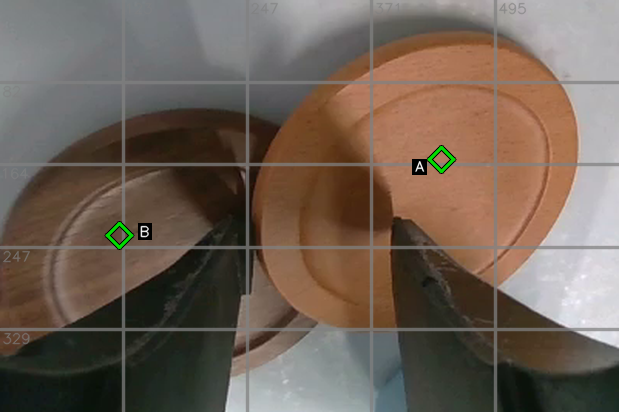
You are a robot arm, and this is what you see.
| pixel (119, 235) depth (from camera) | 146 mm |
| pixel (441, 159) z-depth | 154 mm |
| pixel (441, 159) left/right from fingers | right: 32 mm |
